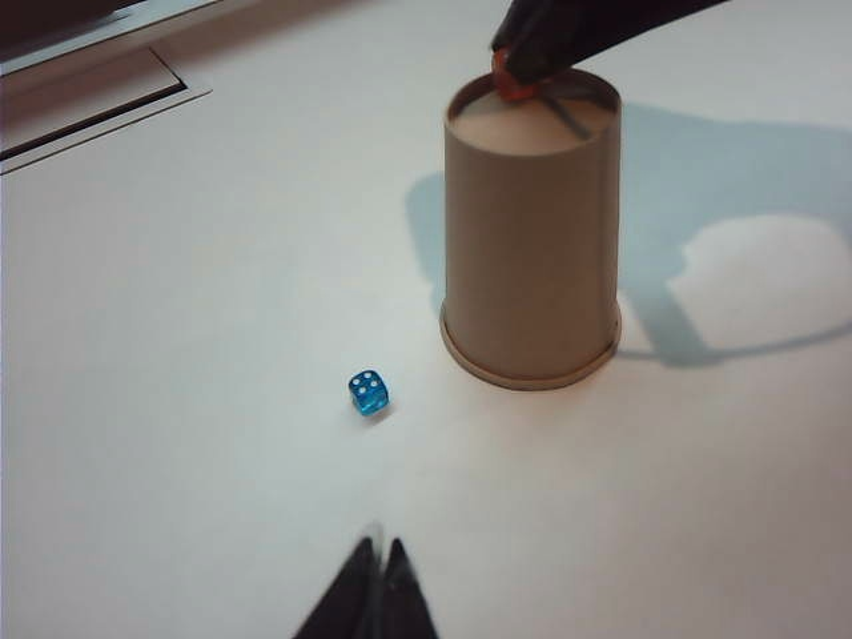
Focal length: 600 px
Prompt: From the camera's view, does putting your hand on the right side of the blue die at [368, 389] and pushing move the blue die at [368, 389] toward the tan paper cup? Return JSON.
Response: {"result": "no"}

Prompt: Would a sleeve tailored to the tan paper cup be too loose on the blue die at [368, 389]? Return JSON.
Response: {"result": "yes"}

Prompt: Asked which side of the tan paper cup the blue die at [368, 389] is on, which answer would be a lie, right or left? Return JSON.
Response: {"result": "right"}

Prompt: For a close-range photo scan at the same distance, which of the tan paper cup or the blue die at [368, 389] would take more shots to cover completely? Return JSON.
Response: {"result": "the tan paper cup"}

